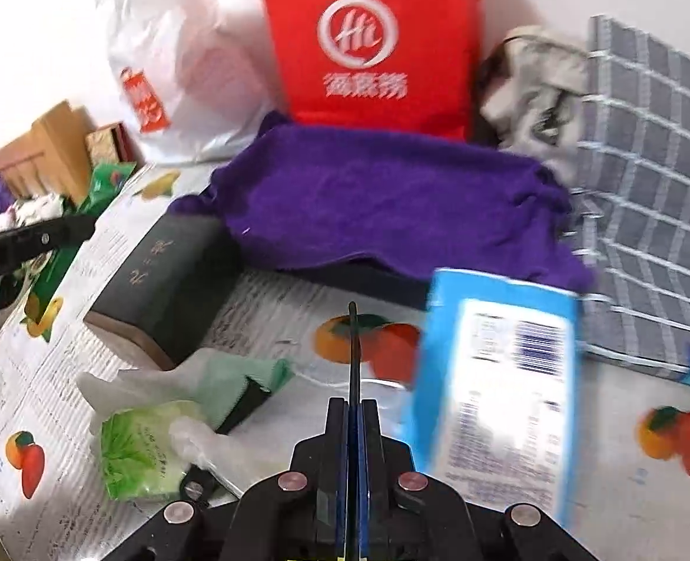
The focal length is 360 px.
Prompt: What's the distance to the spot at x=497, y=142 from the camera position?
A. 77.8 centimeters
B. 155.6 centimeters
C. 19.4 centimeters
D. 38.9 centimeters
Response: D

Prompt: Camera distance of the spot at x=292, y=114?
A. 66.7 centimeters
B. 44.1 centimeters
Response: B

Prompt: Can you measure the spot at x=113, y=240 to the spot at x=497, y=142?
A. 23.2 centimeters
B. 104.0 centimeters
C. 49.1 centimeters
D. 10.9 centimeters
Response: C

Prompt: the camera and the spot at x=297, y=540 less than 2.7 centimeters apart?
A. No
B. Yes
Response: A

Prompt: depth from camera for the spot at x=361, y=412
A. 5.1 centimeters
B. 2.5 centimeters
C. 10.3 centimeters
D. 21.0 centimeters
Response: C

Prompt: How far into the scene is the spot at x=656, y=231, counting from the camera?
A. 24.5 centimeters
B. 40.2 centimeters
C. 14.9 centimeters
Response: A

